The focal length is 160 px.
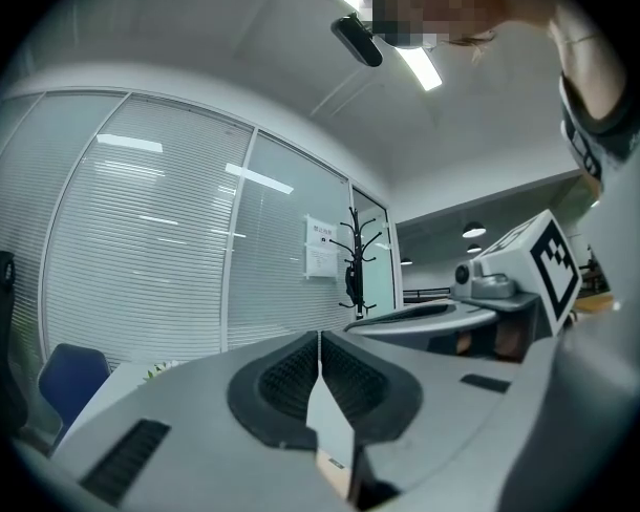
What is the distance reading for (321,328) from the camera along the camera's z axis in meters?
1.113

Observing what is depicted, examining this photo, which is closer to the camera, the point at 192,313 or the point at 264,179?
the point at 192,313

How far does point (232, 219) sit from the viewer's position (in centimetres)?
82.4

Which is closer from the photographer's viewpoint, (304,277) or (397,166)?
(304,277)

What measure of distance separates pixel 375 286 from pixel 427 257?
13.679 ft

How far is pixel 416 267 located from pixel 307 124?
17.257 ft

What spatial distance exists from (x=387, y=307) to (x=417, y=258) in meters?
4.018

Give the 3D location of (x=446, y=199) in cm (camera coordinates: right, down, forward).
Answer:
(163.1, -70.9, 164.3)

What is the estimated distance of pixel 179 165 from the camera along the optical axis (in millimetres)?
639

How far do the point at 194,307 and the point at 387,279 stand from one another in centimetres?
198.2

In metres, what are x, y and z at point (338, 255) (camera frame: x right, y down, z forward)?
(0.157, -0.004, 1.335)

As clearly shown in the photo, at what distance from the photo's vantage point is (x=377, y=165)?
2249 millimetres

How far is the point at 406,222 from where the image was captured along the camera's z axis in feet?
7.087

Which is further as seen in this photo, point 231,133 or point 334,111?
point 334,111

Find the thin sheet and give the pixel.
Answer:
(331, 432)

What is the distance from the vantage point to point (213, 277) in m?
0.723

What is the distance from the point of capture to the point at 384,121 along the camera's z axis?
1.834 m

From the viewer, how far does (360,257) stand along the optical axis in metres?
1.063
